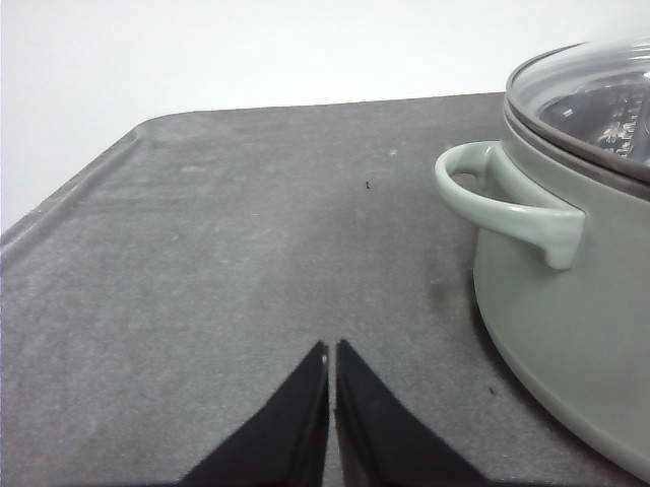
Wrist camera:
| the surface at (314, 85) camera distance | 70.5 centimeters. |
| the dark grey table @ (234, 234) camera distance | 41.4 centimeters. |
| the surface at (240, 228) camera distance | 42.2 centimeters. |
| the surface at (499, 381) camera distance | 25.9 centimeters. |
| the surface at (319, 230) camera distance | 41.0 centimeters. |
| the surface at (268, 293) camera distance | 34.1 centimeters. |
